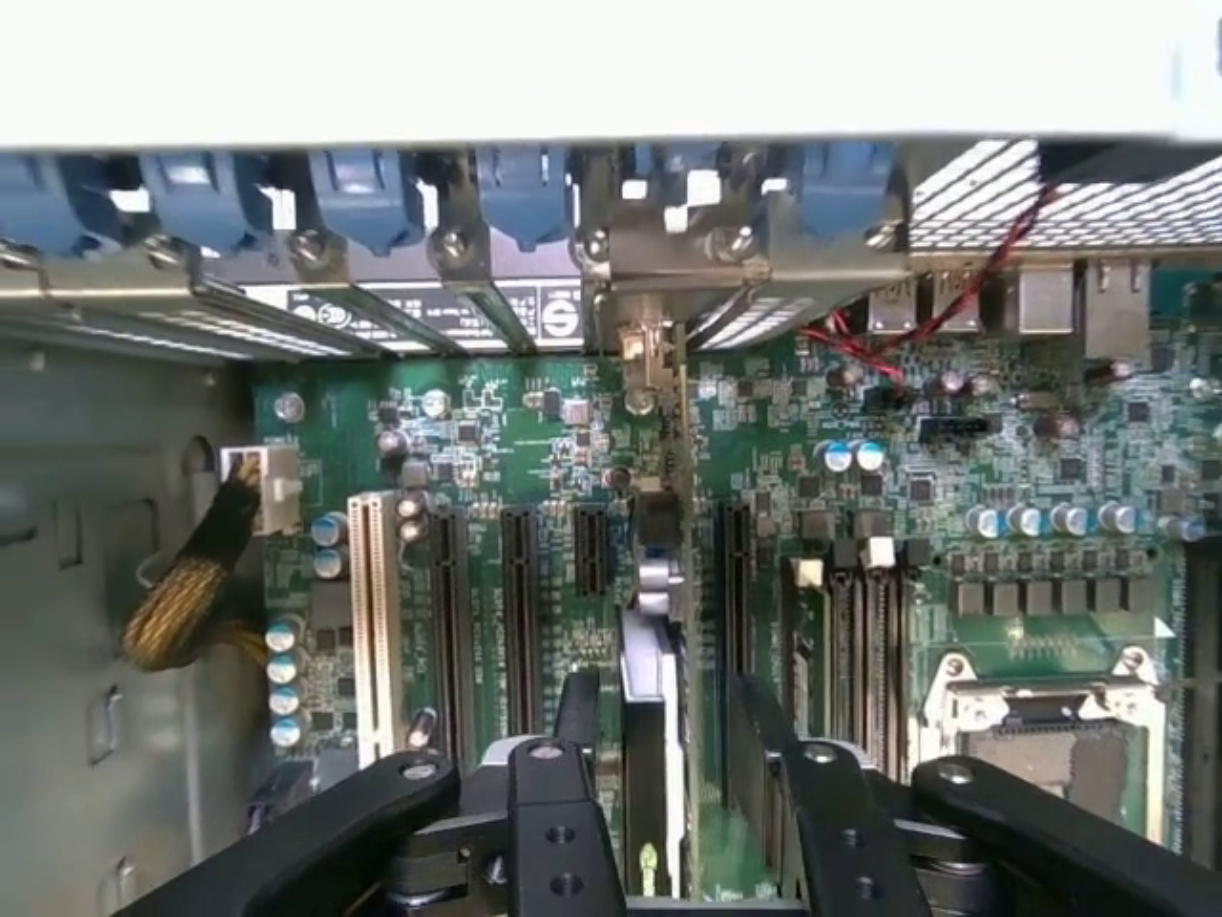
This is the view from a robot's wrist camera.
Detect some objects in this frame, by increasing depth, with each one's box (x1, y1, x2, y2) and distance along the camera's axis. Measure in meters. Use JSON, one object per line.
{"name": "blue plastic clip", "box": [0, 153, 122, 256], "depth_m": 0.091}
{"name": "blue plastic clip", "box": [139, 153, 273, 254], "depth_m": 0.092}
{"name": "blue plastic clip", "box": [309, 149, 426, 256], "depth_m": 0.092}
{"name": "blue plastic clip", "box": [785, 141, 895, 239], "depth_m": 0.094}
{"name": "blue plastic clip", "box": [477, 145, 573, 252], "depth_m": 0.095}
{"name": "white expansion slot", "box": [348, 493, 407, 766], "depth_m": 0.204}
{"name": "cylindrical capacitor", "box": [309, 512, 348, 548], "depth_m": 0.211}
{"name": "cylindrical capacitor", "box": [313, 546, 349, 581], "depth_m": 0.211}
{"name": "cylindrical capacitor", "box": [265, 613, 306, 653], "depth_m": 0.213}
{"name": "cylindrical capacitor", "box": [267, 684, 302, 716], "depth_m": 0.213}
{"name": "cylindrical capacitor", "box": [269, 713, 307, 749], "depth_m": 0.213}
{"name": "black expansion slot", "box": [430, 508, 479, 770], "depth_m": 0.214}
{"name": "cylindrical capacitor", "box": [407, 707, 437, 749], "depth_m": 0.215}
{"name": "black expansion slot", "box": [573, 506, 609, 598], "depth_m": 0.216}
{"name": "cylindrical capacitor", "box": [815, 441, 853, 474], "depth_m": 0.216}
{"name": "black expansion slot", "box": [500, 508, 542, 736], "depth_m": 0.216}
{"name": "cylindrical capacitor", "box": [1006, 504, 1043, 539], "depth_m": 0.219}
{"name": "cylindrical capacitor", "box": [1050, 504, 1088, 537], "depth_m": 0.220}
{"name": "cylindrical capacitor", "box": [1098, 501, 1138, 535], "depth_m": 0.221}
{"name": "cylindrical capacitor", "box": [966, 506, 1001, 541], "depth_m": 0.221}

